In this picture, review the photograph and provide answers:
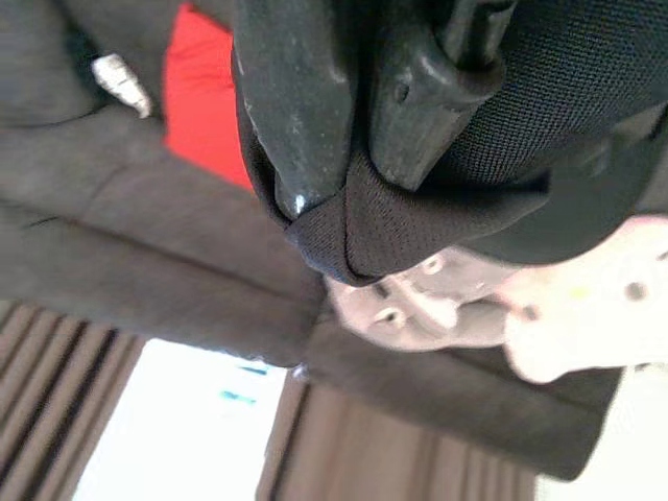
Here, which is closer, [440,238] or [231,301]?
[440,238]

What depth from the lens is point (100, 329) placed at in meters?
1.128

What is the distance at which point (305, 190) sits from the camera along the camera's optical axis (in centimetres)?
8.1

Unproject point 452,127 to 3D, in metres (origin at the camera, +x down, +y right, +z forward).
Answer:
(-0.020, 0.019, 0.066)

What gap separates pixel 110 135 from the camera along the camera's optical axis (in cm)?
92.3

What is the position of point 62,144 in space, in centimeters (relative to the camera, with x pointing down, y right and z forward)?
(-24.2, -60.3, 91.3)

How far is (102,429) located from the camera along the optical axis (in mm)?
1127

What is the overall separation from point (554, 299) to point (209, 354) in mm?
789

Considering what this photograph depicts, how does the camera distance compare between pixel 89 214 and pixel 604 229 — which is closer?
pixel 604 229

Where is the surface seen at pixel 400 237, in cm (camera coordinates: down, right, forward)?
(-0.4, 1.3, 8.5)

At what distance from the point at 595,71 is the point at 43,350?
1360mm

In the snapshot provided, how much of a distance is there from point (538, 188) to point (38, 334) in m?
1.327

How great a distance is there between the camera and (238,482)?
3.874 ft

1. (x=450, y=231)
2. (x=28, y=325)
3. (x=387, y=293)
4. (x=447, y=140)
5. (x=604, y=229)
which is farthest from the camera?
(x=28, y=325)

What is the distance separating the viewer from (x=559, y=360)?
33.36 inches

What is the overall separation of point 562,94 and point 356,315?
2.784ft

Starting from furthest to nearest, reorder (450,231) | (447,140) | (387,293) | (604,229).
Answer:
(387,293), (604,229), (450,231), (447,140)

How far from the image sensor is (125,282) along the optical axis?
3.126 feet

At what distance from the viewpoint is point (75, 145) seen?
91.6 cm

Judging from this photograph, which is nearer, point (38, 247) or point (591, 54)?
point (591, 54)

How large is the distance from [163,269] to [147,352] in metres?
0.344

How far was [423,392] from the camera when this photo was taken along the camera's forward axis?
1.022 m

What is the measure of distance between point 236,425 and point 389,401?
1.565 ft
